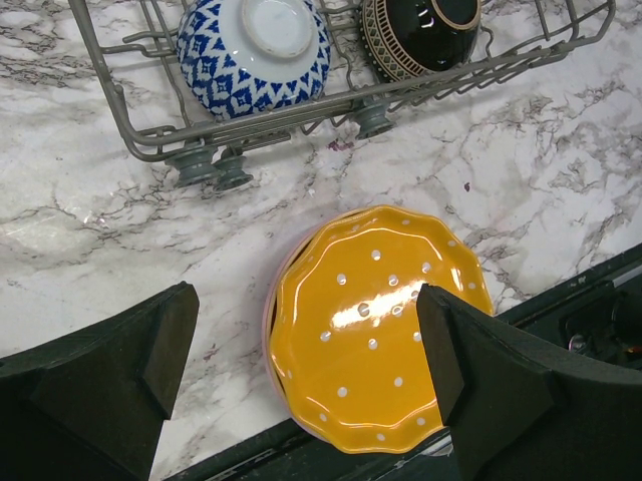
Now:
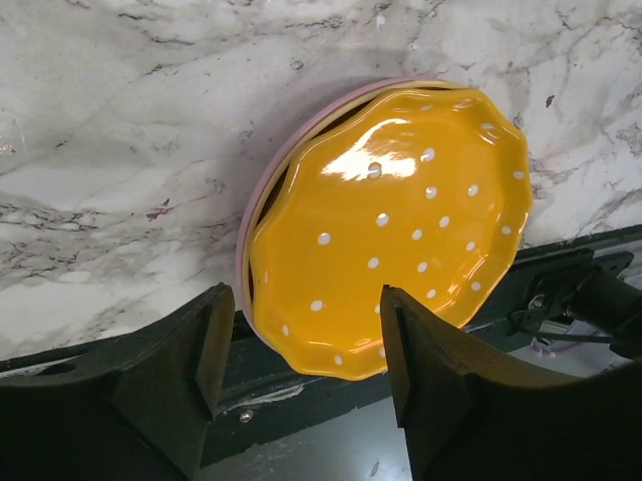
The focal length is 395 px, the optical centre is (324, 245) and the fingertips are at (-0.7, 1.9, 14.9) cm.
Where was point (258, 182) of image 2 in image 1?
[265, 312]
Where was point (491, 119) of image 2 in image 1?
[404, 217]
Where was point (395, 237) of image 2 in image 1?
[382, 321]
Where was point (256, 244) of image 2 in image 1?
[272, 349]
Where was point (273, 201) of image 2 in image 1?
[275, 319]
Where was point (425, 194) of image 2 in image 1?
[390, 283]
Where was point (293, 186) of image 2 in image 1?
[283, 305]
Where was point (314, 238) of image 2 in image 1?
[316, 336]
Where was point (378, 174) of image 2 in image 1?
[345, 280]
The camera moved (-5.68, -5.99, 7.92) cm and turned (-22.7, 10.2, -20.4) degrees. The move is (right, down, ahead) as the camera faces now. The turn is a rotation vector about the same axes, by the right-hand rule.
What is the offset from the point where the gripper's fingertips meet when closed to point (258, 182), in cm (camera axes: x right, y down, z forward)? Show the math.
In image 1: (265, 312)
Lens distortion: small
Corrected for the turn = (265, 312) rotated by (22.7, -10.2, 20.4) degrees = (196, 115)
Parallax in y = 115 − 182 = -67 px
Pixels from centre = 115 − 245 = -130 px
Depth = (focal length × move down − pixels from centre × move ahead) / parallax = (395 × (-5.99) − (-130) × 7.92) / (-67) = (-2366.05 − (-1029.6)) / (-67) = -1336.45 / (-67) = 19.9 cm
Right of the camera = (x − centre x) × depth / focal length = (258 − 324) × 19.9 / 395 = -3.3 cm
Down from the camera = (y − centre y) × depth / focal length = (182 − 245) × 19.9 / 395 = -3.2 cm
Offset = (right, down, depth) − fingertips = (-3.3, -3.2, 19.9) − (-0.7, 1.9, 14.9) = (-2.6, -5.1, 5.0) cm
Between the fingers? no
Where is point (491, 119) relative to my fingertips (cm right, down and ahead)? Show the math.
In image 1: (404, 217)
Lens distortion: small
Corrected for the turn = (404, 217) rotated by (22.7, -10.2, 20.4) degrees = (372, 73)
Parallax in x = 372 − 491 = -119 px
Pixels from centre = 372 − 324 = 48 px
Depth = (focal length × move right − pixels from centre × move ahead) / parallax = (395 × (-5.68) − 48 × 7.92) / (-119) = (-2243.6 − 380.16) / (-119) = -2623.76 / (-119) = 22.0 cm
Right of the camera = (x − centre x) × depth / focal length = (491 − 324) × 22.0 / 395 = 9.3 cm
Down from the camera = (y − centre y) × depth / focal length = (119 − 245) × 22.0 / 395 = -7.0 cm
Offset = (right, down, depth) − fingertips = (9.3, -7.0, 22.0) − (-0.7, 1.9, 14.9) = (10.0, -8.9, 7.1) cm
Between the fingers? no
